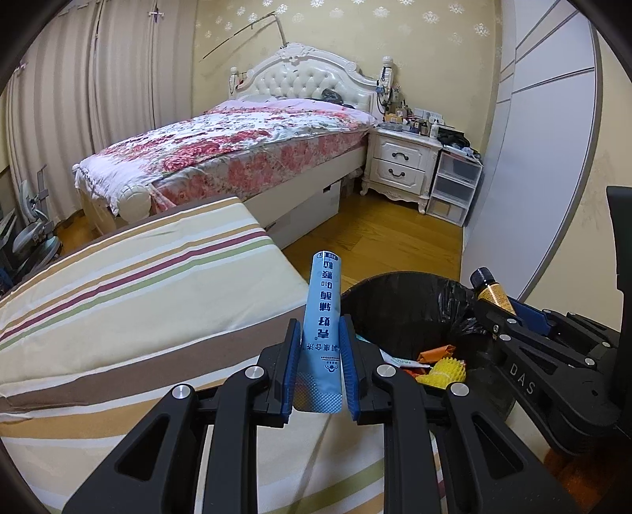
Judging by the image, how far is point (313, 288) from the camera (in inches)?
5.20

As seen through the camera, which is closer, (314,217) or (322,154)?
(322,154)

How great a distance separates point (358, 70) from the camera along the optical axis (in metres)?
1.601

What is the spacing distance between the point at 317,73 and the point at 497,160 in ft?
5.685

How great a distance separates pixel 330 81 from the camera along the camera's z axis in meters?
1.725

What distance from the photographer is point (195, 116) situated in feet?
8.125

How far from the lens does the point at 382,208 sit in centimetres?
173.3

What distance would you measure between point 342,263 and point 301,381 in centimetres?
114.1

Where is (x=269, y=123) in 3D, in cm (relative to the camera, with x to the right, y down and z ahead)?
(-22.4, -64.1, 94.9)

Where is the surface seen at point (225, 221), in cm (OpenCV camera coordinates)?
(-12.8, -6.0, 30.9)

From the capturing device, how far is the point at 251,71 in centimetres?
199.1

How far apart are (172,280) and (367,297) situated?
10.15 inches

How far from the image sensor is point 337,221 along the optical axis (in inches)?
61.13

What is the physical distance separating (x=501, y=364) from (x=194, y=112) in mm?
3581

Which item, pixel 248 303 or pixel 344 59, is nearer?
pixel 248 303

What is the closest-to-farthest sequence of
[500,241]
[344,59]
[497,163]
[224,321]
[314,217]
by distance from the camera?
[224,321] → [500,241] → [497,163] → [314,217] → [344,59]

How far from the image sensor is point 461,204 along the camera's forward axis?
1542mm

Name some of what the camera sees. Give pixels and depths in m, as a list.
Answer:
- striped cover (138, 301): 0.196 m
- light blue sachet (322, 312): 0.123 m
- yellow spiky ball (446, 370): 0.265 m
- white nightstand (403, 162): 1.564 m
- bin (410, 301): 0.349 m
- bottle (489, 291): 0.151 m
